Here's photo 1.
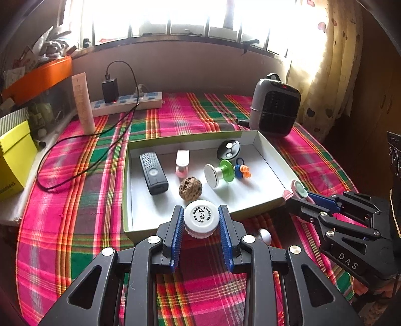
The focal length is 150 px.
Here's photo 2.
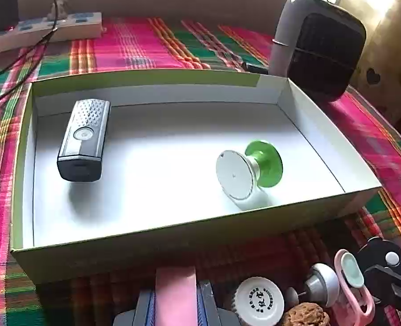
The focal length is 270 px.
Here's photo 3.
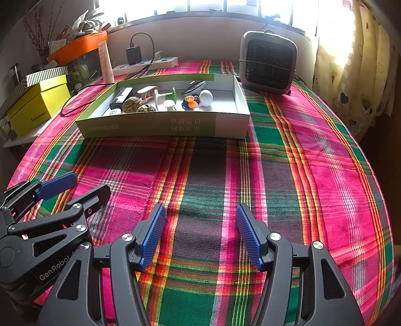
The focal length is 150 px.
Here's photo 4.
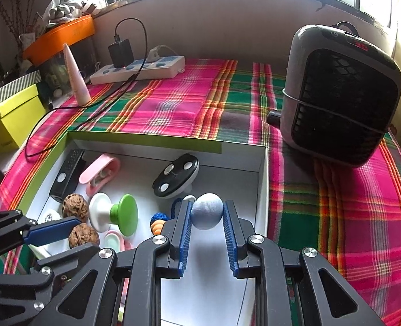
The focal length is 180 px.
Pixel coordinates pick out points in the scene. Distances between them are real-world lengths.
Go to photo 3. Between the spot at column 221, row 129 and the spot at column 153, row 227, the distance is 129 millimetres.
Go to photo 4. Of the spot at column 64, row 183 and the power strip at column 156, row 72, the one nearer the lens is the spot at column 64, row 183.
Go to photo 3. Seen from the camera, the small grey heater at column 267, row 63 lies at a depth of 227 millimetres.
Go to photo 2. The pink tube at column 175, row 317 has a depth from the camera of 91 millimetres.
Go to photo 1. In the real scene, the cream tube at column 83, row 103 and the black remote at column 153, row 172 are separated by 242 millimetres, point to point.
